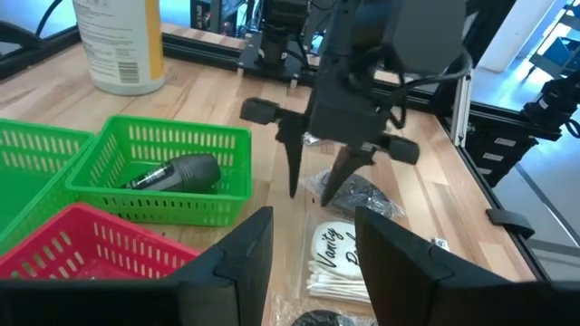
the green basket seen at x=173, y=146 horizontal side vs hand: Left.
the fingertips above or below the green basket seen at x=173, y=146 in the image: Below.
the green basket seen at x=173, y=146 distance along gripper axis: 231 millimeters.
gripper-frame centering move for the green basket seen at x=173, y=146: 149 millimeters to the left / 40 millimeters down.
